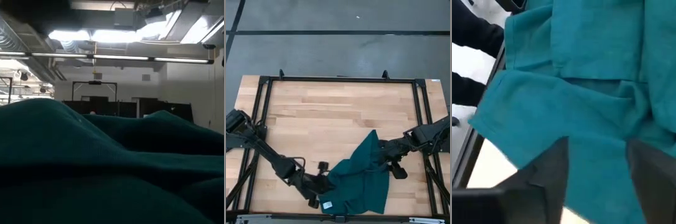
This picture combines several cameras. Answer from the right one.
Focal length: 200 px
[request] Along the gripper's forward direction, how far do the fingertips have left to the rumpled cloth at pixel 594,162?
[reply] Roughly 67 millimeters
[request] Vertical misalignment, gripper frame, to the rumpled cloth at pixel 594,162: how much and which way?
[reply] 56 millimeters down
